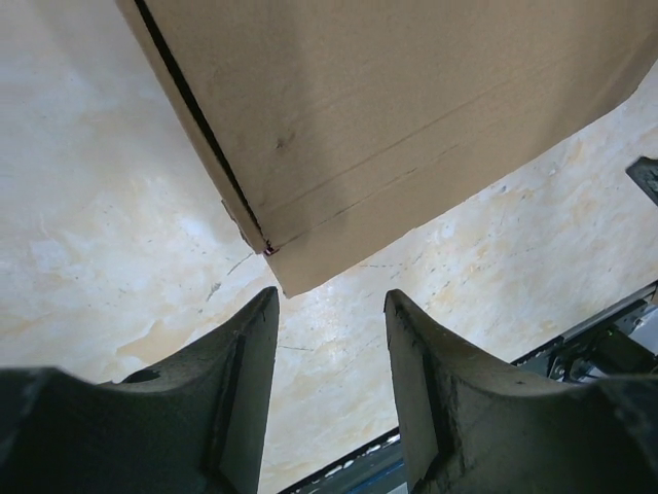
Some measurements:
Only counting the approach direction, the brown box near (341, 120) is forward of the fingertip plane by 0.044 m.
